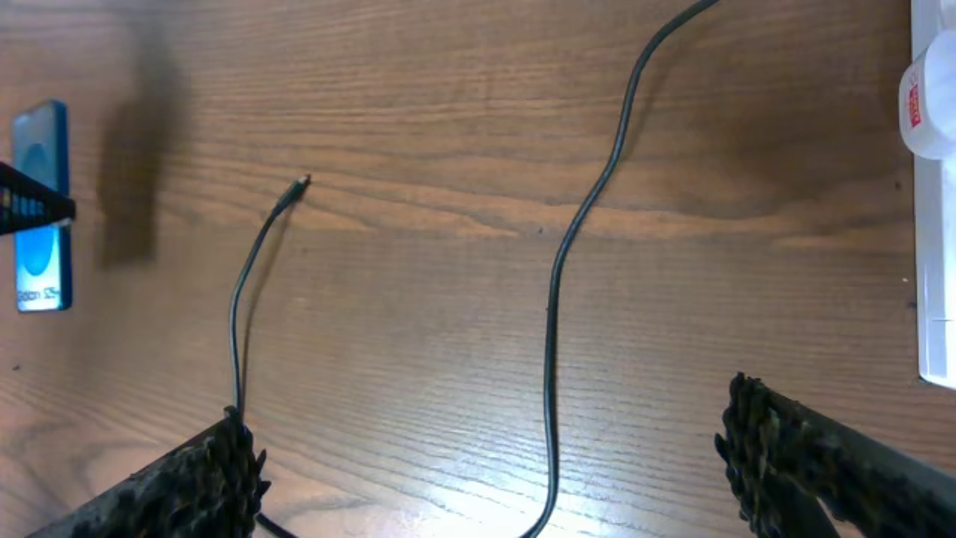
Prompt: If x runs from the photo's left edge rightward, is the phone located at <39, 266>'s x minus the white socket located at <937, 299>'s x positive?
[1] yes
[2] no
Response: [2] no

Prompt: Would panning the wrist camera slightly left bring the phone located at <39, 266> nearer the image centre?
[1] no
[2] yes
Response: [2] yes

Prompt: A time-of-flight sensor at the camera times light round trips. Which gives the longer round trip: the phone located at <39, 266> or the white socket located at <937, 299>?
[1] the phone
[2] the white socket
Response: [1] the phone

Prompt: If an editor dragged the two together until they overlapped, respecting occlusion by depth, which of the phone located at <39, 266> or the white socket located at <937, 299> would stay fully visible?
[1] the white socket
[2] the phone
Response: [1] the white socket

